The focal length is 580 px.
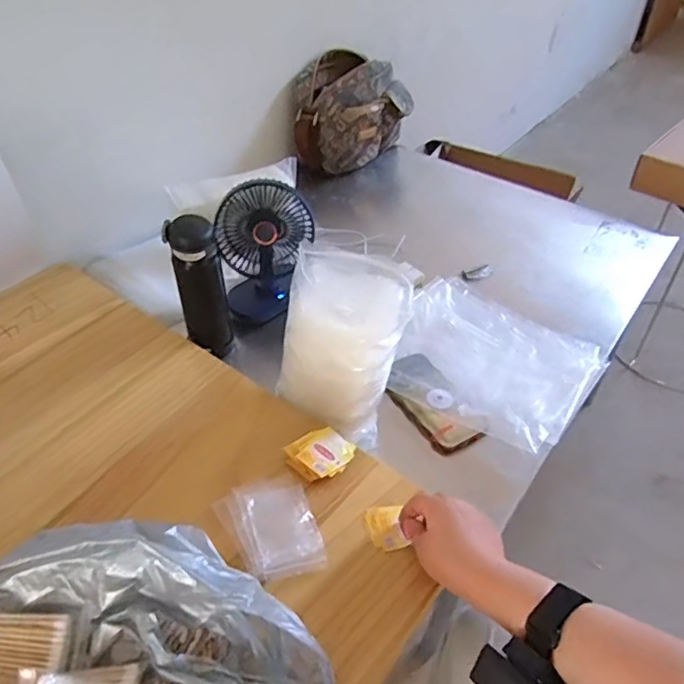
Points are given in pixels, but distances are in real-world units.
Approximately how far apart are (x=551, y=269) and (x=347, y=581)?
93.9 cm

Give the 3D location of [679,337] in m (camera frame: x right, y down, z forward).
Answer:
(1.003, -0.015, 1.725)

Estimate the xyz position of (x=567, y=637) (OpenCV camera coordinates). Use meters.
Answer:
(0.166, 0.217, 0.428)

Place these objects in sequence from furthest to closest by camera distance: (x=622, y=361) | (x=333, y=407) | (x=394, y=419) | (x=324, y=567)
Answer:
(x=622, y=361), (x=394, y=419), (x=333, y=407), (x=324, y=567)

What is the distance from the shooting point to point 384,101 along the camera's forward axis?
1.252 m

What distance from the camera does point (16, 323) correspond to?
0.849 metres

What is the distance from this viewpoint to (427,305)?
910 mm

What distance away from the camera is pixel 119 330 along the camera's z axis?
84.8 centimetres

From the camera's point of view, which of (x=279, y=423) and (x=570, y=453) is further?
(x=570, y=453)

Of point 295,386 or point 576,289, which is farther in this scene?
point 576,289

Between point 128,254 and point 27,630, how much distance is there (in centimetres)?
72.7

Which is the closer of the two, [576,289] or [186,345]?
[186,345]

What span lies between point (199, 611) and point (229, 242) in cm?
57.1

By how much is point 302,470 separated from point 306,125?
0.836 meters

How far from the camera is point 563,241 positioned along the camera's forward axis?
1.250 meters

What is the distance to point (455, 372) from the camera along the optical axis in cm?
86.7

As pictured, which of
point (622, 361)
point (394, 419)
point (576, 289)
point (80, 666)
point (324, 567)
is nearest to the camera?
point (80, 666)

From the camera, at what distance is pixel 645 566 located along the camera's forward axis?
3.804ft

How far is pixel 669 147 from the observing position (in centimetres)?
152.4

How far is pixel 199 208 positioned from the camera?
3.223 ft

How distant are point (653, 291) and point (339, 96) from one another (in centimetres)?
102.9

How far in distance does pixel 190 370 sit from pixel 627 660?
1.957 ft

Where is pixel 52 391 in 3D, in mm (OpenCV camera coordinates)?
(-381, 66, 766)
